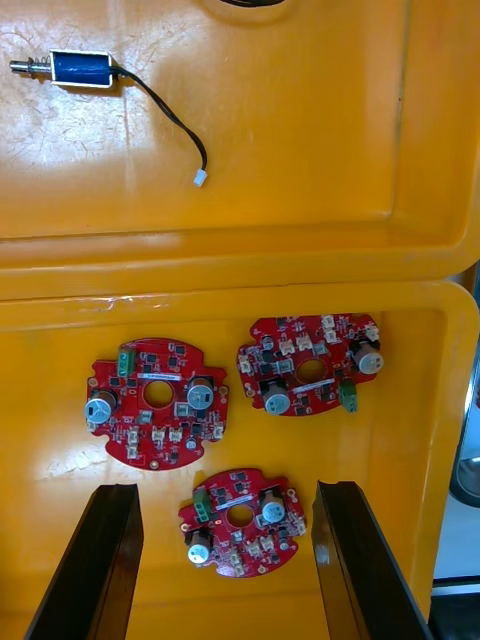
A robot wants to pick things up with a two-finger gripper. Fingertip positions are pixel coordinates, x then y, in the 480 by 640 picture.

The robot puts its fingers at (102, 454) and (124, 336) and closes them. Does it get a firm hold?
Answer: Yes

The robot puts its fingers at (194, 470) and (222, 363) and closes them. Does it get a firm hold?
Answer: Yes

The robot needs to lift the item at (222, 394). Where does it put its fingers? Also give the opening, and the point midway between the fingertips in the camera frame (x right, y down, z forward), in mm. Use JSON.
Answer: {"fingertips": [[176, 472], [210, 363]], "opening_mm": 88, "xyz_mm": [-26, 75, 266]}

